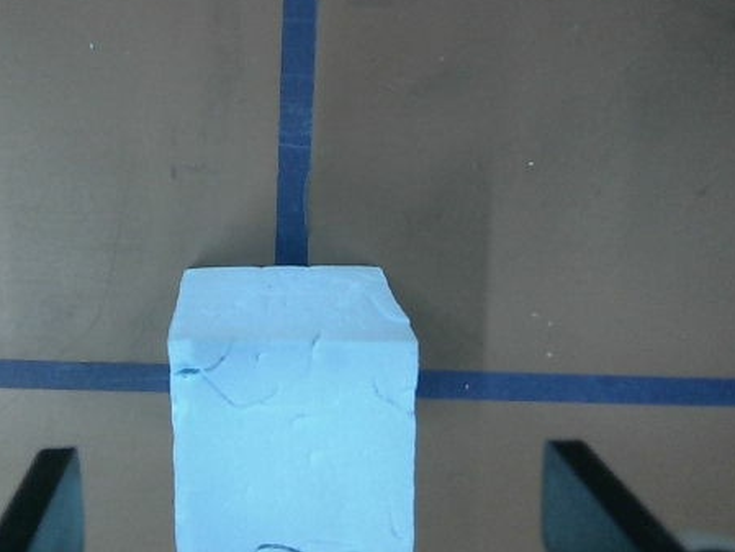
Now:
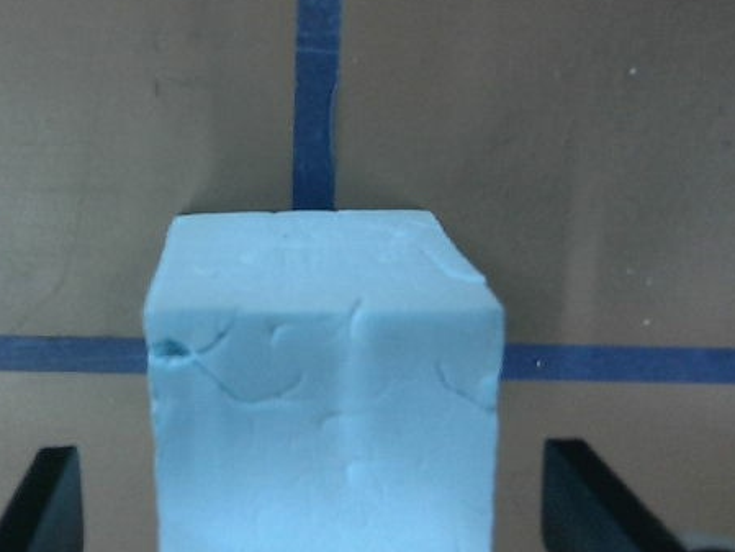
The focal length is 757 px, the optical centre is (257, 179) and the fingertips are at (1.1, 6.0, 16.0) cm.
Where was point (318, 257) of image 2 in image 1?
[292, 303]
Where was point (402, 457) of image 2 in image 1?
[349, 447]
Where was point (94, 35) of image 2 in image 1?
[127, 132]
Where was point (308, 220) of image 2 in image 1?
[287, 273]
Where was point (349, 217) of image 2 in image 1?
[318, 271]
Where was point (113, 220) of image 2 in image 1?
[138, 272]
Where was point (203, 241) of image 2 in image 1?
[208, 289]
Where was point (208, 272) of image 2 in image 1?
[212, 313]
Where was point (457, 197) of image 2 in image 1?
[401, 257]
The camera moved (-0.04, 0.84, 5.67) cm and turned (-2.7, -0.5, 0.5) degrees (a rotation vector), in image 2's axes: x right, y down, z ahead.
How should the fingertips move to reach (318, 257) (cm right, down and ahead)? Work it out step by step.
In image 1: (292, 303)
Lens distortion: small
Corrected for the turn = (292, 303) rotated by (2.7, 0.5, -0.5) degrees = (299, 266)
Shift in x = 299 - 318 = -19 px
Pixels from centre = 299 - 257 = 42 px
Depth = (focal length · move right - pixels from centre · move ahead) / shift = (757 · (-0.04) - 42 · 5.67) / (-19) = (-30.28 - 238.14) / (-19) = -268.42 / (-19) = 14.1 cm
Right of the camera = (x - centre x) · depth / focal length = (318 - 257) · 14.1 / 757 = 1.1 cm
Down from the camera = (y - centre y) · depth / focal length = (257 - 179) · 14.1 / 757 = 1.5 cm
Offset = (right, down, depth) - fingertips = (1.1, 1.5, 14.1) - (1.1, 6.0, 16.0) = (0.0, -4.5, -1.9) cm
Between the fingers? no
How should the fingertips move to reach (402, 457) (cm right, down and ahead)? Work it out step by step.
In image 1: (349, 447)
Lens distortion: small
Corrected for the turn = (349, 447) rotated by (2.7, 0.5, -0.5) degrees = (356, 407)
Shift in y = 407 - 457 = -50 px
Pixels from centre = 407 - 179 = 228 px
Depth = (focal length · move down - pixels from centre · move ahead) / shift = (757 · 0.84 - 228 · 5.67) / (-50) = (635.88 - 1292.76) / (-50) = -656.88 / (-50) = 13.1 cm
Right of the camera = (x - centre x) · depth / focal length = (402 - 257) · 13.1 / 757 = 2.5 cm
Down from the camera = (y - centre y) · depth / focal length = (457 - 179) · 13.1 / 757 = 4.8 cm
Offset = (right, down, depth) - fingertips = (2.5, 4.8, 13.1) - (1.1, 6.0, 16.0) = (1.4, -1.2, -2.9) cm
Between the fingers? maybe
